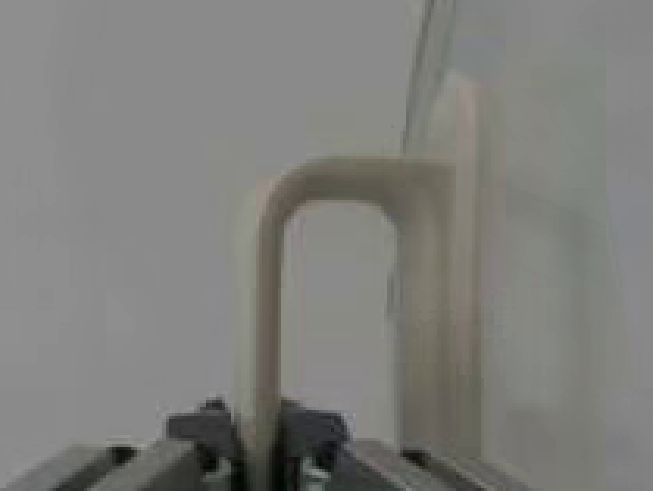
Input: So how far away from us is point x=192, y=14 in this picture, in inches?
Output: about 21.1 inches
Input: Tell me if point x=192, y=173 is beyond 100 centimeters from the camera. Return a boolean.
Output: false
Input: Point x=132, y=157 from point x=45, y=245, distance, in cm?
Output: about 6.5 centimeters
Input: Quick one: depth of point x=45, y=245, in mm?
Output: about 533 millimeters
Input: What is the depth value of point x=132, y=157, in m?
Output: about 0.534 meters
